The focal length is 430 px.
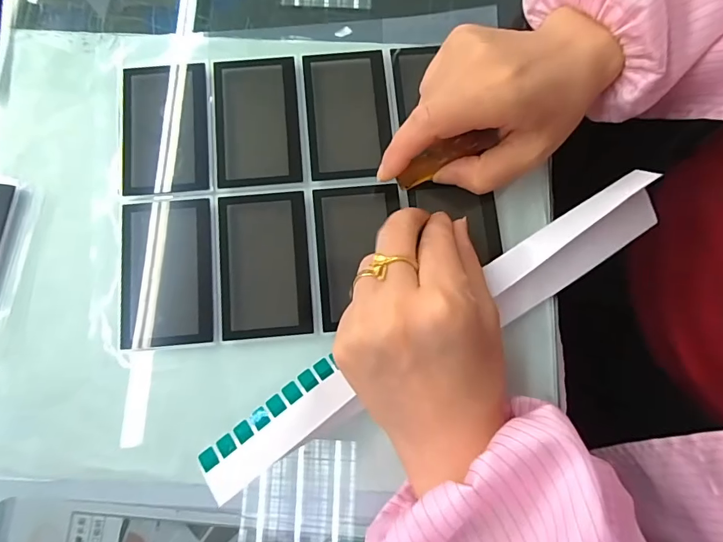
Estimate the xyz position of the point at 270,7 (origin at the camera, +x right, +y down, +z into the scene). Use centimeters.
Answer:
(-6.1, -17.8, 27.3)

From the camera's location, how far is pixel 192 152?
257 millimetres

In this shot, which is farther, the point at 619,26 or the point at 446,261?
the point at 619,26

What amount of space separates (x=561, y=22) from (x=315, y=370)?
238 mm

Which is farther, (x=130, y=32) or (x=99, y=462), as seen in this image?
(x=130, y=32)

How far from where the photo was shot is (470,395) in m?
0.199

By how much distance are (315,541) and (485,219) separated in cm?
20.3

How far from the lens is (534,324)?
0.272 metres

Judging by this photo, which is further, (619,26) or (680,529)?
(680,529)

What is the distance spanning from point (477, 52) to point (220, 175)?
160mm

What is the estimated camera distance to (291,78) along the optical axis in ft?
0.886

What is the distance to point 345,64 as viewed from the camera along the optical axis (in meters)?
0.273

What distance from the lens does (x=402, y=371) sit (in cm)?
19.3

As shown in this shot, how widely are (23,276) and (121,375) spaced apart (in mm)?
86

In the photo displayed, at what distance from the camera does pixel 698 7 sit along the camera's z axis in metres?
0.228

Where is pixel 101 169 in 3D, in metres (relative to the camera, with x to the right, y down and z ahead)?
(-0.162, -0.064, 0.255)

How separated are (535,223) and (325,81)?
164 mm

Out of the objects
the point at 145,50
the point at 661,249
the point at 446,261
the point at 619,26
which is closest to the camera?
the point at 446,261

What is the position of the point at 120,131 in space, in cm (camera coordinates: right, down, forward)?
(-15.4, -8.9, 26.0)

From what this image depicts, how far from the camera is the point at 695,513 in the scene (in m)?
0.260

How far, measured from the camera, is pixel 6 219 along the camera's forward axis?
0.818ft

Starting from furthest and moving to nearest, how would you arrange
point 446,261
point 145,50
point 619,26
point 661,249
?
point 661,249 → point 145,50 → point 619,26 → point 446,261

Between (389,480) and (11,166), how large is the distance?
29.6 cm
